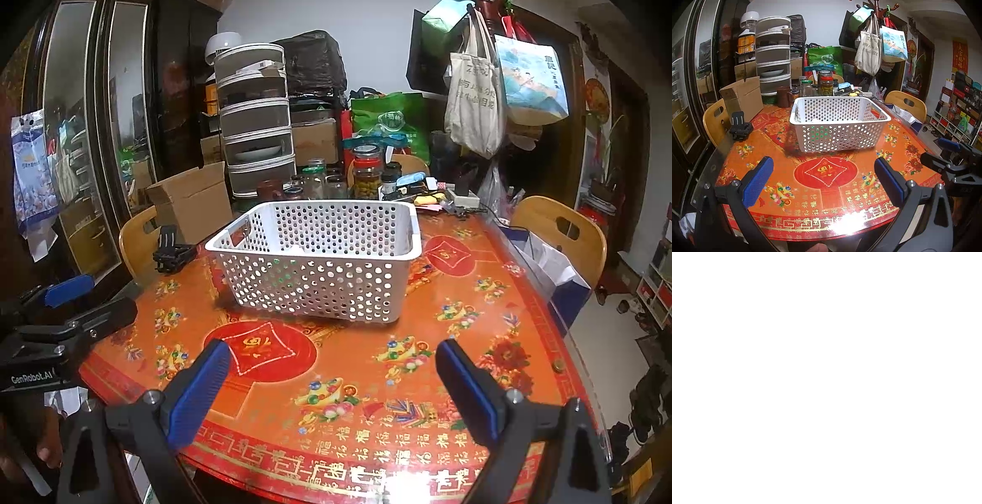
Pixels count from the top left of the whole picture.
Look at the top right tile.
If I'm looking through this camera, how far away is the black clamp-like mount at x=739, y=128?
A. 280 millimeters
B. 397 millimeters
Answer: B.
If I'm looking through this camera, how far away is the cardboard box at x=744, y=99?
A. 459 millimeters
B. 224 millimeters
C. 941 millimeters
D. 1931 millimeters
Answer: A.
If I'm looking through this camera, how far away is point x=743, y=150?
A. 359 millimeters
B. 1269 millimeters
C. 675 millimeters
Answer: A.
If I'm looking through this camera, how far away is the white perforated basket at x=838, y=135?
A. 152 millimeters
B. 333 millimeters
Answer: B.
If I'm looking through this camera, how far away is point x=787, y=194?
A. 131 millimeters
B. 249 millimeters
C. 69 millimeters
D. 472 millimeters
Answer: B.
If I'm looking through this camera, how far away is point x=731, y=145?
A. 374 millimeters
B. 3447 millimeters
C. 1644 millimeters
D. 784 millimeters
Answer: A.
